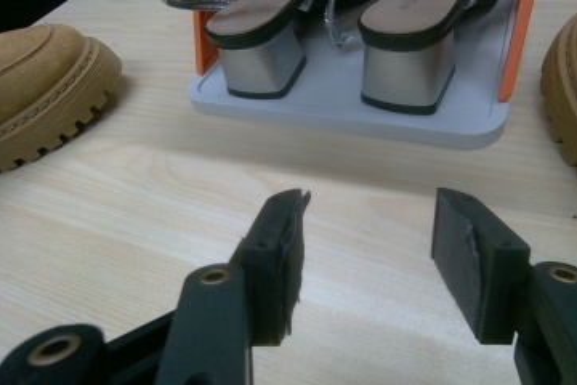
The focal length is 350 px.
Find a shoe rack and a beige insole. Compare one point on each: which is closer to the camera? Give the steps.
Shoe rack: pixel (322, 106), depth ≈ 23.7 cm
Beige insole: pixel (396, 16), depth ≈ 18.6 cm
Depths: 18.6 < 23.7
Closer: beige insole
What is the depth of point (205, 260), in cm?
19.4
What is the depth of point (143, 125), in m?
0.281
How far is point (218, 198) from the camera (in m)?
0.220
